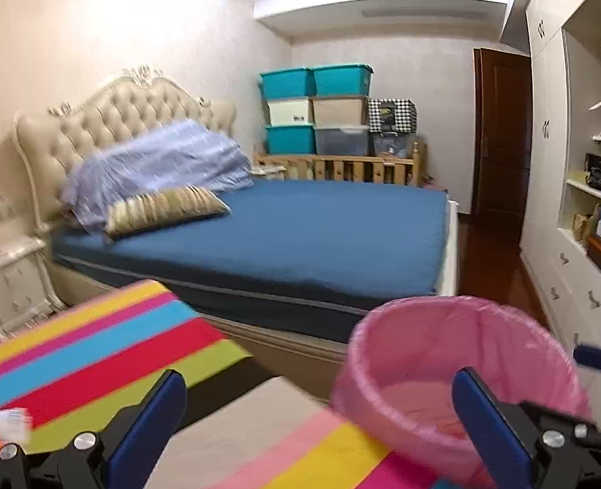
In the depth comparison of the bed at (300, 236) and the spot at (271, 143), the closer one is the bed at (300, 236).
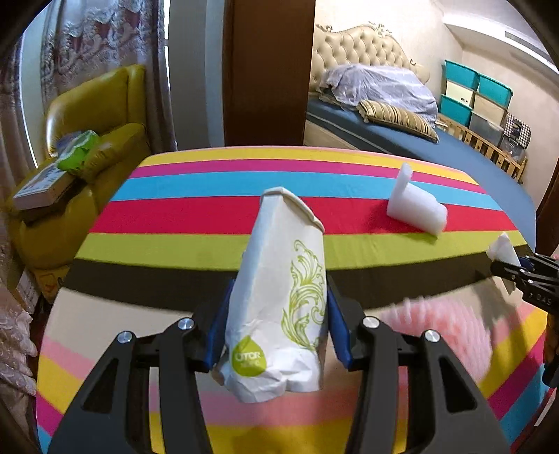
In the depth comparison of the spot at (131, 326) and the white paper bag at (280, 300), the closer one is the white paper bag at (280, 300).
